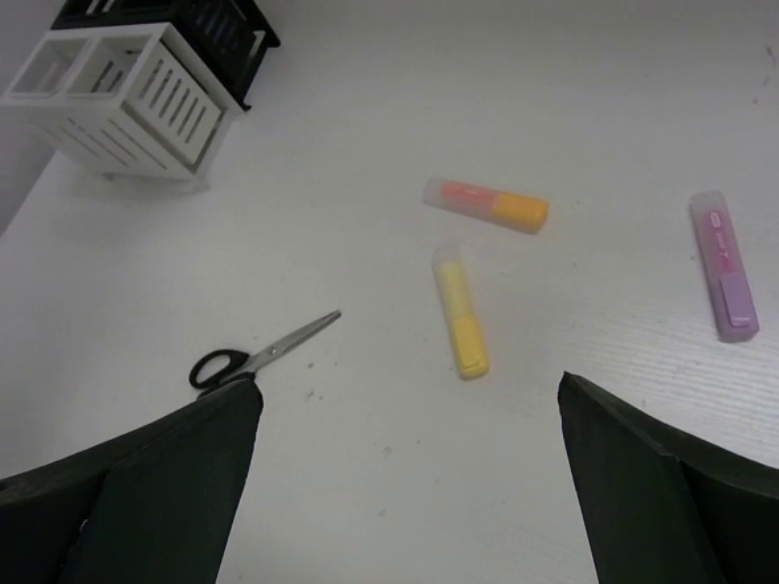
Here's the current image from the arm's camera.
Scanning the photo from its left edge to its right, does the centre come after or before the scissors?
after
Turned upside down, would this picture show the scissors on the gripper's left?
no
